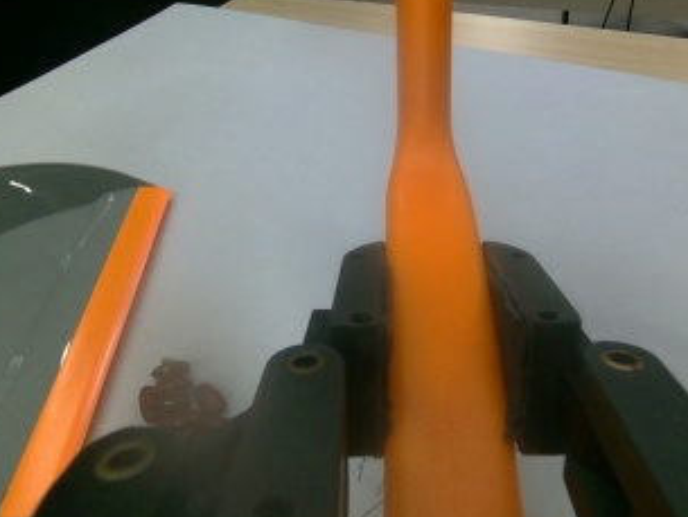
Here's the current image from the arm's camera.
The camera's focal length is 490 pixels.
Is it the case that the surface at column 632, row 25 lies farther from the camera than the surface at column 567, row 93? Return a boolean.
true
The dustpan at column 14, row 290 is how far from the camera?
The dustpan at column 14, row 290 sits about 26.7 centimeters away.
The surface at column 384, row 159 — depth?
27.8 centimeters or so.
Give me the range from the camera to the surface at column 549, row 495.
Around 14.5 centimeters.
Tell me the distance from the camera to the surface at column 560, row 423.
It's roughly 7.5 centimeters from the lens.
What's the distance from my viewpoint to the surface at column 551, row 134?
The depth is 26.2 centimeters.
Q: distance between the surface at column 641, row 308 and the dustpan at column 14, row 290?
Straight line: 29.7 centimeters.
